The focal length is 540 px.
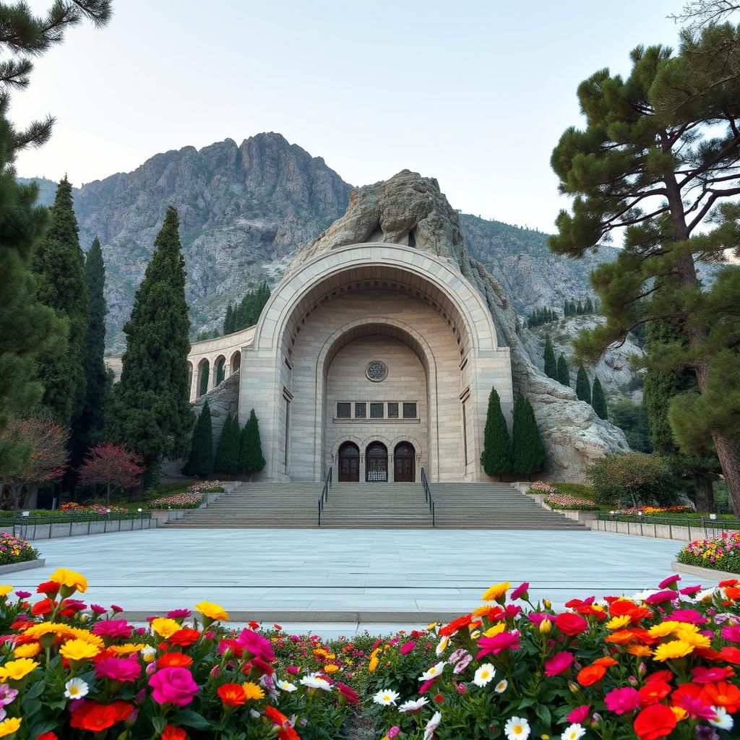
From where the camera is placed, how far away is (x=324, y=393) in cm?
3098

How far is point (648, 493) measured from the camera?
1897 cm

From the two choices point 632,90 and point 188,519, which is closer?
point 632,90

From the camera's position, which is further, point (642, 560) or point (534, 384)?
point (534, 384)

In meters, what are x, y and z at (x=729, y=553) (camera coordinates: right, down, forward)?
(5.04, 2.57, 7.52)

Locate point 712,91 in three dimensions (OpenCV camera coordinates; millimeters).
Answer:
(6942, -5652, 10867)

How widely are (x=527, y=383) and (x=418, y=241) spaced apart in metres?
10.3

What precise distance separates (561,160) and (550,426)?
1426 centimetres

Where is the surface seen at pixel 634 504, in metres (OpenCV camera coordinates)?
(9.42, 4.80, 19.09)

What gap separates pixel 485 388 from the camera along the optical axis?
25859 mm

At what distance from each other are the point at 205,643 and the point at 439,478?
88.4ft

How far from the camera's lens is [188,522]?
18.3m

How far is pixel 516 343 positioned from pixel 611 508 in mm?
12796

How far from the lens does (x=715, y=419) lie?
10164 mm

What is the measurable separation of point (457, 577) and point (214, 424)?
21631 mm

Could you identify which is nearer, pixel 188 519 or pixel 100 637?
pixel 100 637

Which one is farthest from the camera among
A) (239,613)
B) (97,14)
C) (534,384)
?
(534,384)

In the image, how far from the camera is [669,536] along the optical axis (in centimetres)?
1438

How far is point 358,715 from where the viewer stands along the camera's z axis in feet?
9.25

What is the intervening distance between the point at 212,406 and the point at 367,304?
10188 millimetres

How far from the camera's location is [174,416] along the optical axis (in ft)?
73.2

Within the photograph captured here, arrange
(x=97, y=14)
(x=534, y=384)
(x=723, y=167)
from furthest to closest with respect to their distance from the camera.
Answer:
(x=534, y=384), (x=723, y=167), (x=97, y=14)

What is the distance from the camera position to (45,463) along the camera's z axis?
16.3 meters
